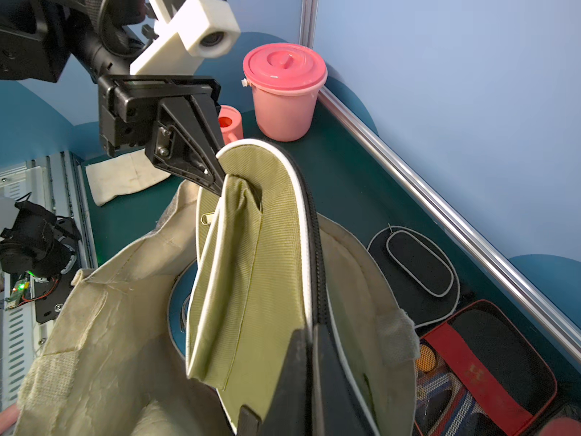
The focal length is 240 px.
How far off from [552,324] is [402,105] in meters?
0.522

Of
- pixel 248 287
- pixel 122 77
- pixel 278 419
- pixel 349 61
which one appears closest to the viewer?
pixel 278 419

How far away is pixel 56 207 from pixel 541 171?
0.996 m

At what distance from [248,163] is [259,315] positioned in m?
0.082

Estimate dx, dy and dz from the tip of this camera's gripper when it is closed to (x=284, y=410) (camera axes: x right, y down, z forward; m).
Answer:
(-0.005, -0.001, -0.032)

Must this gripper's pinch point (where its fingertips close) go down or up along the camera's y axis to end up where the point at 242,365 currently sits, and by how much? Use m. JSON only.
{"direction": "down", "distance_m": 0.037}

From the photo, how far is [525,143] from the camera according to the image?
0.418 meters

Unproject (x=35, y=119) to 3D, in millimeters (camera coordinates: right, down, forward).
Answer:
(-596, -215, 583)

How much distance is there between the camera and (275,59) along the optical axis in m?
0.654

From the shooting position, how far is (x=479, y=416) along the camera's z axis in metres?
0.397

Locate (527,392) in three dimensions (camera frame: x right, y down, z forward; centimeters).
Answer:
(41.2, 28.2, 42.0)

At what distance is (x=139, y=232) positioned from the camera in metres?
0.561

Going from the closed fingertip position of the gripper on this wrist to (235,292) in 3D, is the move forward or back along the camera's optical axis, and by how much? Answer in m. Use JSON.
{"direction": "forward", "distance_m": 0.062}

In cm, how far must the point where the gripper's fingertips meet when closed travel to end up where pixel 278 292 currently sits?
3.1

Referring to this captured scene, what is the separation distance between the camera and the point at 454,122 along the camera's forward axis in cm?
51.0

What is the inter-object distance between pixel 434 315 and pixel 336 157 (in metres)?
0.450

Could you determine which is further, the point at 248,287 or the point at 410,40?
the point at 410,40

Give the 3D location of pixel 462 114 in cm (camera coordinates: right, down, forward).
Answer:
(35.9, -20.0, 49.0)

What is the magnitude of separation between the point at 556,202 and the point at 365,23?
0.555m

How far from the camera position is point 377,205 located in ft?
2.101

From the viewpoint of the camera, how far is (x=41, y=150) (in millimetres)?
635

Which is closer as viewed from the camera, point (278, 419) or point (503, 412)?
point (278, 419)

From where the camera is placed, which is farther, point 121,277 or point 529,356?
point 529,356

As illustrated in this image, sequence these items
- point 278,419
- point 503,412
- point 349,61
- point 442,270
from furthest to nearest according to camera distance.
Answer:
point 349,61 → point 442,270 → point 503,412 → point 278,419

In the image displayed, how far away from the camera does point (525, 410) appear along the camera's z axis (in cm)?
40.4

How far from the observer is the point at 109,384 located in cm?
29.9

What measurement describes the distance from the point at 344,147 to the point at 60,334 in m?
0.705
